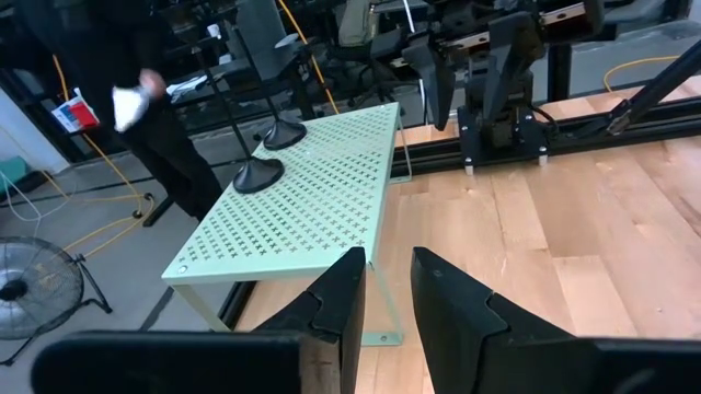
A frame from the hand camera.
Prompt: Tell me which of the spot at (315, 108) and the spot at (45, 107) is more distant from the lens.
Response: spot at (45, 107)

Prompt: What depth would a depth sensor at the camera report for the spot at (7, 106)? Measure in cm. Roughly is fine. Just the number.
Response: 371

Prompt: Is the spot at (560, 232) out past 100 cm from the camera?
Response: no

